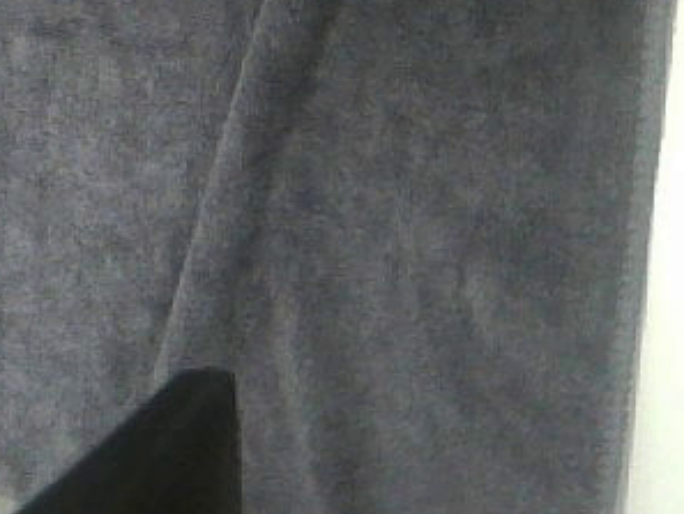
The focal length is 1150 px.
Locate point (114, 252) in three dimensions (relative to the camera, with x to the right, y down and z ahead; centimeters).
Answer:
(-6.5, -0.2, 34.5)

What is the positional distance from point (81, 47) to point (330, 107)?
0.257 feet

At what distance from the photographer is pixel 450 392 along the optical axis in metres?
0.303

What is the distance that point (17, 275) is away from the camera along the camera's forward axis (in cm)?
36.9

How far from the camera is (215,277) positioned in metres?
0.330

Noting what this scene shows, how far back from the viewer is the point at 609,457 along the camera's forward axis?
0.285 m

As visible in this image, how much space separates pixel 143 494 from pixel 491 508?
22.4 centimetres

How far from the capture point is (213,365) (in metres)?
0.340

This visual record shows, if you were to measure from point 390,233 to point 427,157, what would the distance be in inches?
0.94

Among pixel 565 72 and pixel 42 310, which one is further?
pixel 42 310

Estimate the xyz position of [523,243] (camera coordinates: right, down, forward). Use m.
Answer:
(0.044, -0.003, 0.278)

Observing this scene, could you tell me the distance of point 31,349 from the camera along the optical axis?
37.6 cm

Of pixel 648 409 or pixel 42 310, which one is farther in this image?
pixel 42 310

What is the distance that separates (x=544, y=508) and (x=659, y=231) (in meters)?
0.083

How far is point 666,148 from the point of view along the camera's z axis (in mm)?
253

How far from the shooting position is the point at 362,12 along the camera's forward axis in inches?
11.01

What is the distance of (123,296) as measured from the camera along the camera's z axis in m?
0.349

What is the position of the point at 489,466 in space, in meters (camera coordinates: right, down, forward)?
(0.039, 0.055, 0.305)

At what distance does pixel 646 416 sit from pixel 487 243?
2.24 inches

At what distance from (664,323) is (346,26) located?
10.6 cm
